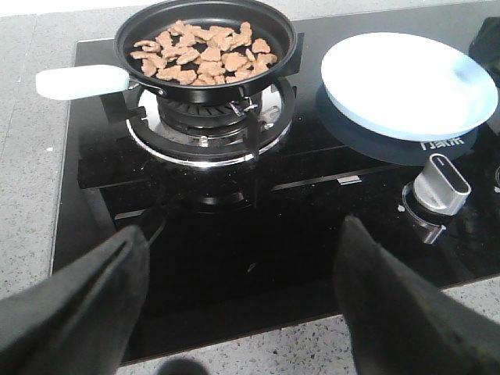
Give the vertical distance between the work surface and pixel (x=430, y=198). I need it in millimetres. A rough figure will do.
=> 23
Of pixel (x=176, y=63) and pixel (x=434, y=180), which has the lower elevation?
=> pixel (x=434, y=180)
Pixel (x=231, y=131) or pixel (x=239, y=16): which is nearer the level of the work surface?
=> pixel (x=231, y=131)
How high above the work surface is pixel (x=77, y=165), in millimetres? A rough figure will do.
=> 0
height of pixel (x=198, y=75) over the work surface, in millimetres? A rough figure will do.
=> 71
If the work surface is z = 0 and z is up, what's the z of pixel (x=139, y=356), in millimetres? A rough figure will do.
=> 0
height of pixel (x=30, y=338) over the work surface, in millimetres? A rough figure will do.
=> 207
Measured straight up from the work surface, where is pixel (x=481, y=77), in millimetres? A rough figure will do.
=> 27
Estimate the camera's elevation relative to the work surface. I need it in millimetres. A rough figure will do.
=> 271
